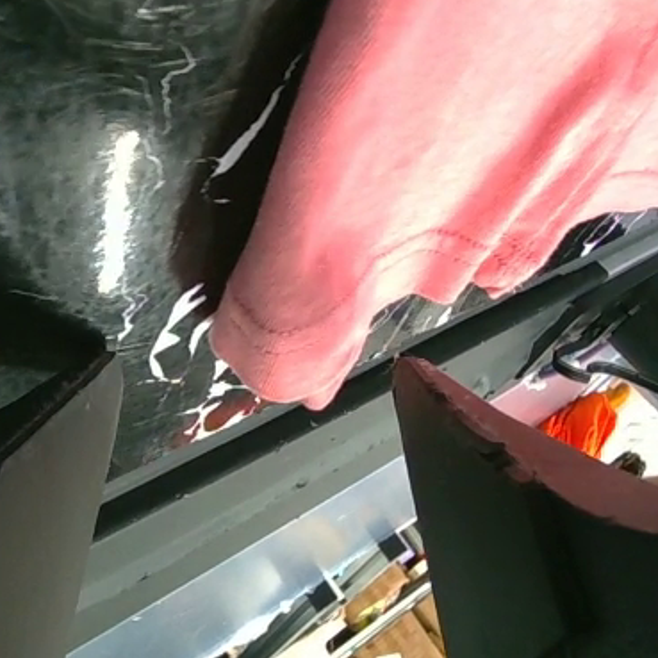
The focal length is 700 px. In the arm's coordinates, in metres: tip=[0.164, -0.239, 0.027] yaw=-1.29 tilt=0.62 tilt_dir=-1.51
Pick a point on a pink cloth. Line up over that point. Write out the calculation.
Pink cloth: pixel (553, 18)
Going straight down, the gripper lands at: (252, 369)
Error right in the image ≈ 0.075 m
Error up in the image ≈ 0.053 m
Image right, in the arm's axes = (cos(yaw), sin(yaw)) = (cos(-1.29), sin(-1.29)) = (0.277, -0.961)
Image up, in the arm's axes = (-sin(yaw), cos(yaw)) = (0.961, 0.277)
Move = error right × image right + error up × image up = 0.075 × (0.277, -0.961) + 0.053 × (0.961, 0.277) = (0.072, -0.057) m
Target = tip + move = (0.164, -0.239) + (0.072, -0.057) = (0.236, -0.296) m
Length of the move = √(0.072² + (-0.057)²) = 0.092 m
Already lined up (within 0.02 m)? 0.092 ≥ 0.02, so no
